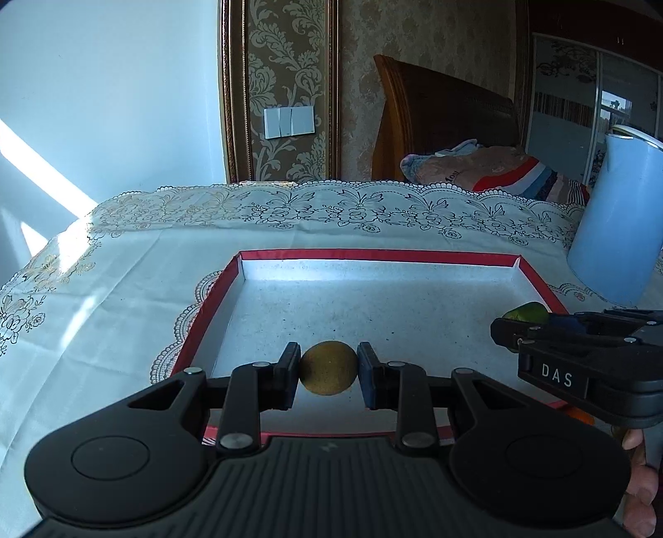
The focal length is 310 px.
Who's closer to the camera, the round brownish fruit at pixel <328, 367> or the surface at <78, 293>? -> The round brownish fruit at pixel <328, 367>.
i need the depth for the surface at <102, 306>
No need to be exact. -> 27 cm.
What is the depth value of the surface at <336, 332>? No need to be exact. -> 26 cm.
